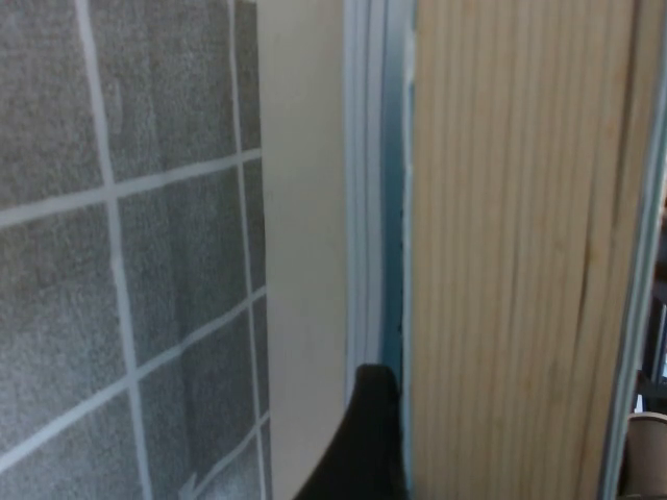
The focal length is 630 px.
Question: Determine the distance from the point at (201, 52) to the point at (40, 98). (in meters) A rough figure will do. Leave out the unit.
Answer: 0.05

Question: How far off is the point at (40, 98) from whoever took this picture, in meters? A rough figure will do. Leave out the unit.
Answer: 0.11

Question: Checking: how far is the point at (201, 52) from my camera right now, in meters? A rough figure will do. Leave out the unit.
Answer: 0.15

Question: Please give distance of the point at (89, 252) from the point at (264, 301). (in meters) A rough figure will do. Leave out the unit.
Answer: 0.07

Question: Which of the two, the point at (58, 447) or the point at (196, 143), is further from the camera?
Answer: point at (196, 143)

